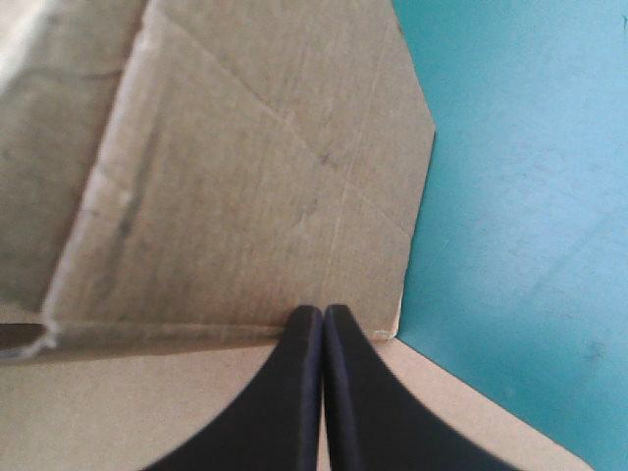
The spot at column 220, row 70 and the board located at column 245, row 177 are 2.2 cm apart.
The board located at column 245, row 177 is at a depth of 10.0 cm.
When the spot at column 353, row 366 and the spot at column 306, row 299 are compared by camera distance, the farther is the spot at column 306, row 299.
